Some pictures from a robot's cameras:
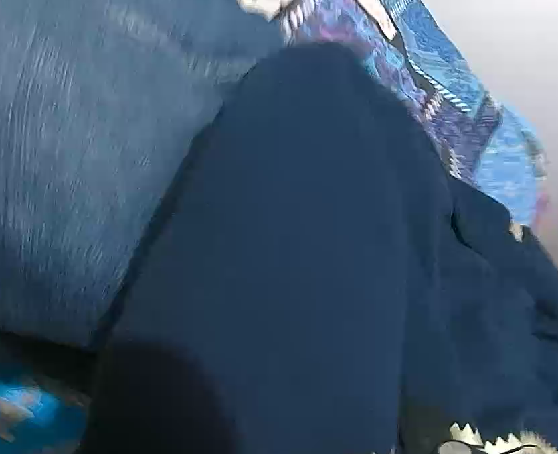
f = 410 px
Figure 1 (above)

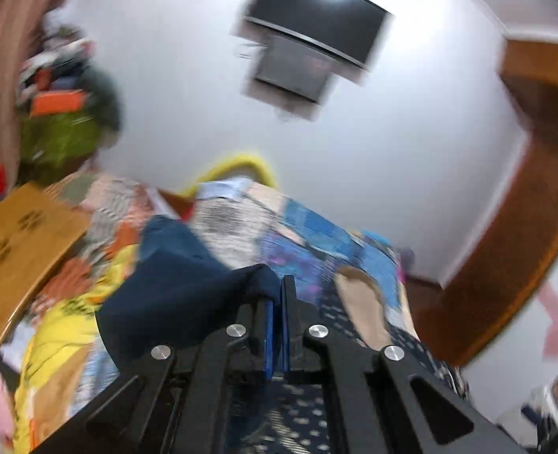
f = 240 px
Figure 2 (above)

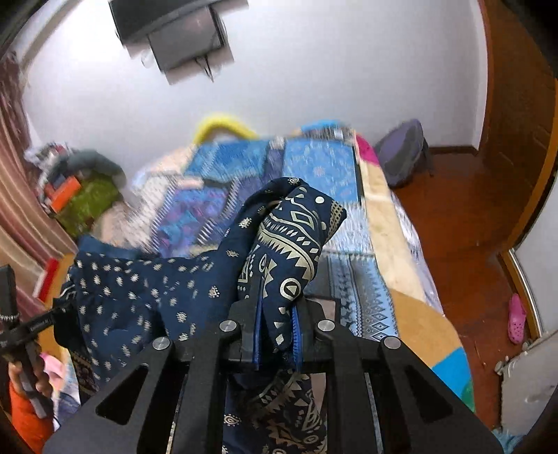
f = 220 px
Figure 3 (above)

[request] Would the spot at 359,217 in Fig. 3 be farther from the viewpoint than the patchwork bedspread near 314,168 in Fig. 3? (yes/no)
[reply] No.
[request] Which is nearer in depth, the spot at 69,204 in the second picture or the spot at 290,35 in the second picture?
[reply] The spot at 69,204 in the second picture.
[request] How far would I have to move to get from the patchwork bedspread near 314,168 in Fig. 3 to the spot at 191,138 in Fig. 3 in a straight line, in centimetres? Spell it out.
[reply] One hundred seven centimetres.
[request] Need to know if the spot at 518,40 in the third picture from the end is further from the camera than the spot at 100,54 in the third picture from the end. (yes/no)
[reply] Yes.
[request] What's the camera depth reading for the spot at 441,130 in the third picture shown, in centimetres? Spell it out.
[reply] One hundred seventeen centimetres.
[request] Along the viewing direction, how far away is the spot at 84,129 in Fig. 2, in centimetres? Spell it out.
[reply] Ninety-five centimetres.
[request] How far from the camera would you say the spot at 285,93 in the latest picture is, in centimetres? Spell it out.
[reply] One hundred nine centimetres.
